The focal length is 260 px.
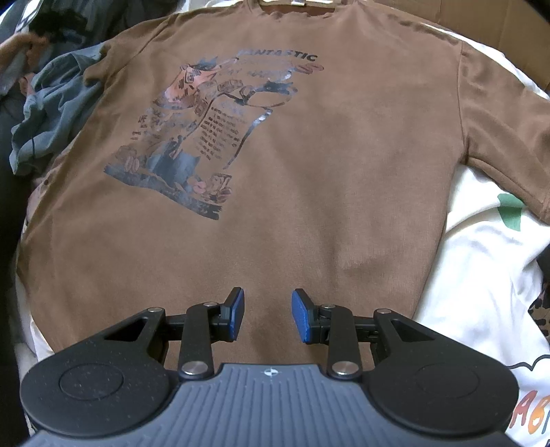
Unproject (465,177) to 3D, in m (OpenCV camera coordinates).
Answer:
(0.175, -0.052, 0.184)

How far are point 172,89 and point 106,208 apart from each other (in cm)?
18.8

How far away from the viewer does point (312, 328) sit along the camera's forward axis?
0.10 m

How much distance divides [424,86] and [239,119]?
20.8 cm

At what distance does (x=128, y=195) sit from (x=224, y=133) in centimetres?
13.2

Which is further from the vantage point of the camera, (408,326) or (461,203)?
(461,203)

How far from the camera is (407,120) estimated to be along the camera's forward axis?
204mm

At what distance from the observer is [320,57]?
25.6cm

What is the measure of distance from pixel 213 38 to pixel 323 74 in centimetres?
22.4

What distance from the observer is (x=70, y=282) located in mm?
239

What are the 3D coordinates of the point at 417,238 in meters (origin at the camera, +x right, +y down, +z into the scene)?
(0.108, 0.003, 0.174)

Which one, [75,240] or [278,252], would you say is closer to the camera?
[278,252]

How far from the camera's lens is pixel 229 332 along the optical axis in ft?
0.31

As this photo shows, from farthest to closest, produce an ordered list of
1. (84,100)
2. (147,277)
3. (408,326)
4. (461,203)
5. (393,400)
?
1. (84,100)
2. (147,277)
3. (461,203)
4. (408,326)
5. (393,400)

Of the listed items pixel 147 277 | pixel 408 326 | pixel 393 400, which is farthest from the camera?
pixel 147 277

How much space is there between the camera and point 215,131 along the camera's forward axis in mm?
253

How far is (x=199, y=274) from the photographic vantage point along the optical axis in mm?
209

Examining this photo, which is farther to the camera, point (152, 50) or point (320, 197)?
point (152, 50)

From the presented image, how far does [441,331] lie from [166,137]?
0.34 m

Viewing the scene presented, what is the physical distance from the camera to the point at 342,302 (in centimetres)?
17.7

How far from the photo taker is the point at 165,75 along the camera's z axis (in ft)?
1.05

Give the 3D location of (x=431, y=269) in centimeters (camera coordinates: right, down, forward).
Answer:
(12.2, 2.7, 17.3)

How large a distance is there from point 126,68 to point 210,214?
1.289ft
